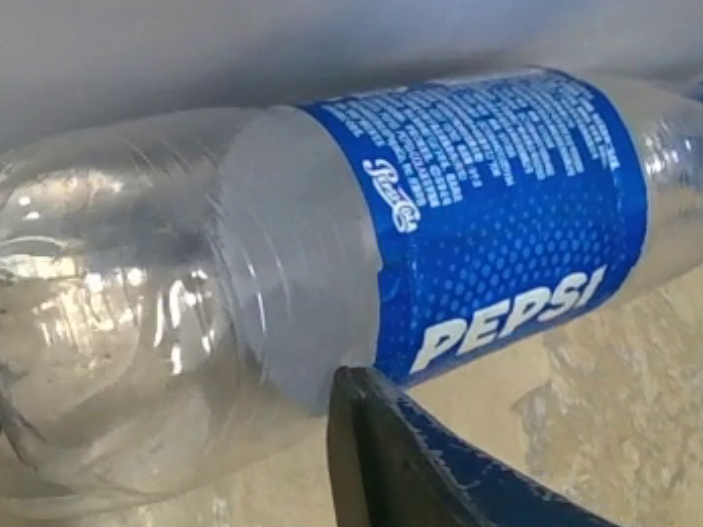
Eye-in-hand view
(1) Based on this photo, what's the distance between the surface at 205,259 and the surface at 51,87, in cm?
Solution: 4.6 cm
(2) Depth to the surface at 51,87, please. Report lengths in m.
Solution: 0.151 m
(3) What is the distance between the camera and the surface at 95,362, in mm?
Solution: 131 mm
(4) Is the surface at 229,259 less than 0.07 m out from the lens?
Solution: no
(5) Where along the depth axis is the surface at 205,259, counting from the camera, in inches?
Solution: 5.4 in
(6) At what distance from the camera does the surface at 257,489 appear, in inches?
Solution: 7.8 in
